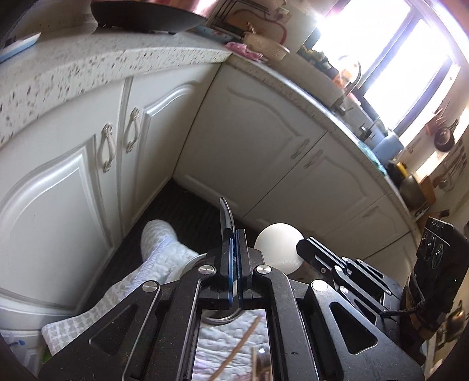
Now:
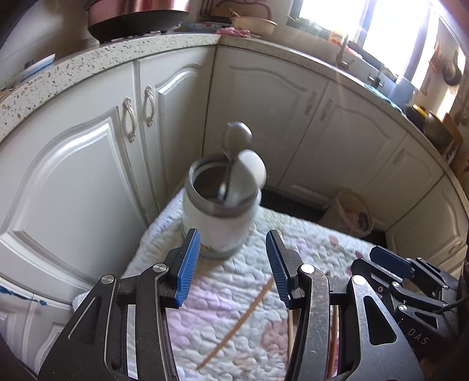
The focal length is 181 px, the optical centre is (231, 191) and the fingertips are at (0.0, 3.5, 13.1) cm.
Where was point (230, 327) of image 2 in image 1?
[205, 380]
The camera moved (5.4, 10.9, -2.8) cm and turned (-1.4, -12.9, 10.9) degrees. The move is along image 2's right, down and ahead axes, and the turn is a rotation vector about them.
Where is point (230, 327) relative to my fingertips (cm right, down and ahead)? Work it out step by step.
In image 1: (205, 380)
Lens distortion: too large to triangulate
Estimated depth ≈ 19.8 cm
Right of the camera ≈ -0.2 cm
Down from the camera ≈ 18.6 cm
Offset = (right, down, depth) - fingertips = (-0.2, 18.6, 19.8) - (0.0, 3.5, 13.1) = (-0.2, 15.1, 6.7) cm
Is that point where the fingertips would close? no
